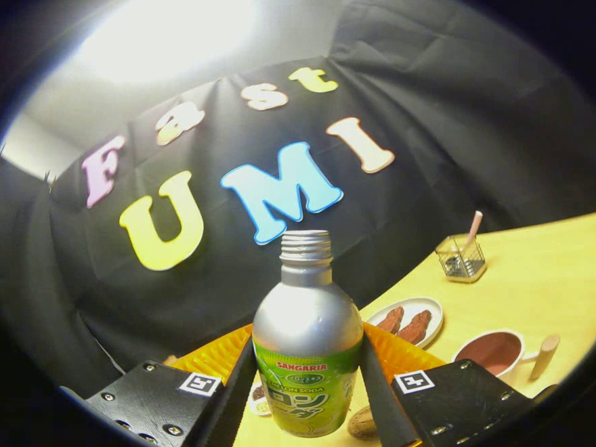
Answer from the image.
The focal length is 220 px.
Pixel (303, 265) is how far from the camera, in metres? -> 0.109 metres
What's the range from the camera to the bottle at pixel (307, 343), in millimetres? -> 90 millimetres
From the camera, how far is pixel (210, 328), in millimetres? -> 557 millimetres
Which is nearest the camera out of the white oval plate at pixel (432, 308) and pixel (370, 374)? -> pixel (370, 374)
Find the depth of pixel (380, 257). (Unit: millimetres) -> 673 millimetres
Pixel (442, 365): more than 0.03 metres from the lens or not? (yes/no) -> yes
